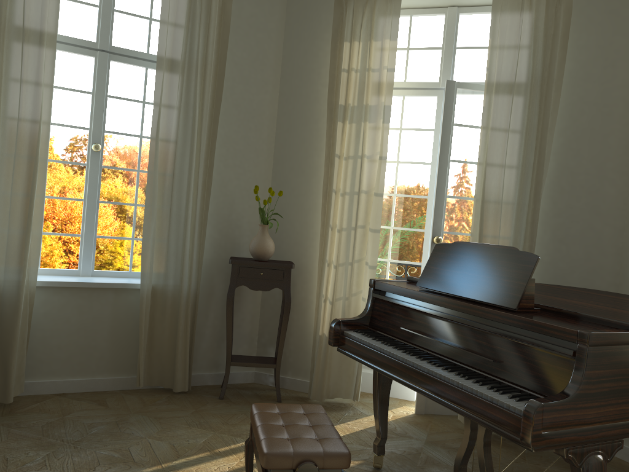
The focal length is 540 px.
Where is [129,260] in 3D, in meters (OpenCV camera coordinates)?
(-1.58, 0.21, 4.63)

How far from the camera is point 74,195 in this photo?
4412mm

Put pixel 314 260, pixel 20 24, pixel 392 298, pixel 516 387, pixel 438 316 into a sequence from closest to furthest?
pixel 516 387 → pixel 438 316 → pixel 392 298 → pixel 20 24 → pixel 314 260

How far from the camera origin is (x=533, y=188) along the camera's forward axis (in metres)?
3.95

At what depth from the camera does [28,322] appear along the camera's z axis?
390cm

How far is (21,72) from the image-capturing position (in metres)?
3.74

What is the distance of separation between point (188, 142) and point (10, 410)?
2285mm

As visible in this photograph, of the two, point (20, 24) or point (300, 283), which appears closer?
point (20, 24)

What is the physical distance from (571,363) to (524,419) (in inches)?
12.7

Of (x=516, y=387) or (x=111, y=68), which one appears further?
(x=111, y=68)

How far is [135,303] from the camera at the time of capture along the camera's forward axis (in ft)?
14.3

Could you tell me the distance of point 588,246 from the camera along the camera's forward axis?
13.2ft

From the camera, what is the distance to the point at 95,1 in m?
4.39

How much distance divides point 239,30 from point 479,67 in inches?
80.7

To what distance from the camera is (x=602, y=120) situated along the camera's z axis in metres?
4.00

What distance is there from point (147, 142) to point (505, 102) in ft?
9.55

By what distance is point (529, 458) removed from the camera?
12.1 ft

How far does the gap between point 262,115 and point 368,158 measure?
105cm

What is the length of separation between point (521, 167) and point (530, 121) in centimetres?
34

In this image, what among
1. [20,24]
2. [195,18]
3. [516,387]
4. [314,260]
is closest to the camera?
[516,387]

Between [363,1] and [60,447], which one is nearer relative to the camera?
[60,447]

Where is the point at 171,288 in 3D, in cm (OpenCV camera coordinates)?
(-114, 42, 433)

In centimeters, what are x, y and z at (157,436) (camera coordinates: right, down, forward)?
(-101, 130, 352)
